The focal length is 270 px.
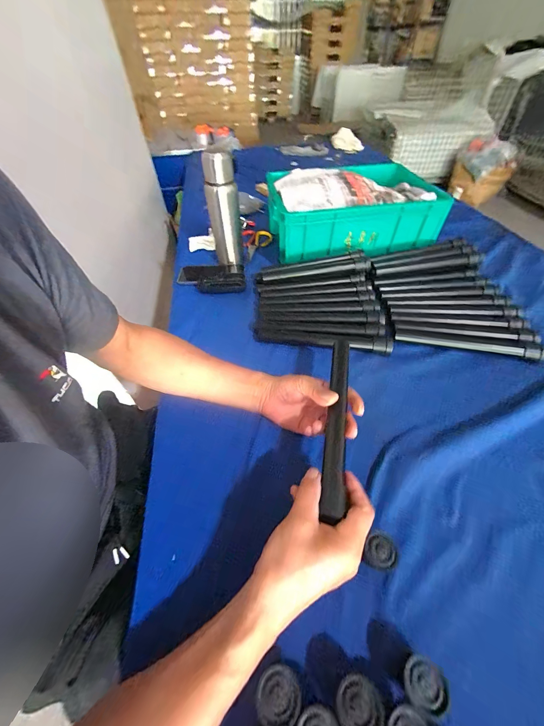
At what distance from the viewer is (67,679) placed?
31.7 cm

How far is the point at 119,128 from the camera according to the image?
1.153 m

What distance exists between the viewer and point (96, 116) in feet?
3.586

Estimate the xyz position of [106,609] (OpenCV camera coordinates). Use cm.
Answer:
(-20.5, 30.5, 34.1)

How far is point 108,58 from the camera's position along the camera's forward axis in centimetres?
100.7

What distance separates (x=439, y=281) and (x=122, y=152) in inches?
56.78

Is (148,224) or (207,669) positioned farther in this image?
(148,224)

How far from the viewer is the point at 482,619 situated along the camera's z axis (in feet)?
0.909

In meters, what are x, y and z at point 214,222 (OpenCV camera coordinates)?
(-0.138, -0.337, 0.646)

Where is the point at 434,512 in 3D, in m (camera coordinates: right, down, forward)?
(0.203, 0.186, 0.339)

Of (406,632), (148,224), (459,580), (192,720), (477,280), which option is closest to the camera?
(192,720)

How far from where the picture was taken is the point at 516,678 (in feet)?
0.820

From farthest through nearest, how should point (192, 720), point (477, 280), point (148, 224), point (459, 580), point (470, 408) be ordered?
point (148, 224) > point (477, 280) > point (470, 408) > point (459, 580) > point (192, 720)

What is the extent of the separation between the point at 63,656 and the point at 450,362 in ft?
2.208

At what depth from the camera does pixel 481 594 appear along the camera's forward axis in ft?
0.950

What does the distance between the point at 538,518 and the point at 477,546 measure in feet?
0.281

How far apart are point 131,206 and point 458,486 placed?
1683mm

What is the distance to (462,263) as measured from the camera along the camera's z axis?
24.24 inches

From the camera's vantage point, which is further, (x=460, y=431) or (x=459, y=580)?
(x=460, y=431)

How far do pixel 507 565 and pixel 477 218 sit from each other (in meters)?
0.904

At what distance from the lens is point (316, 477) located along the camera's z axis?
288 mm

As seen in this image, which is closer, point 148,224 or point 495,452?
point 495,452

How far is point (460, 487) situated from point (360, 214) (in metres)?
0.548
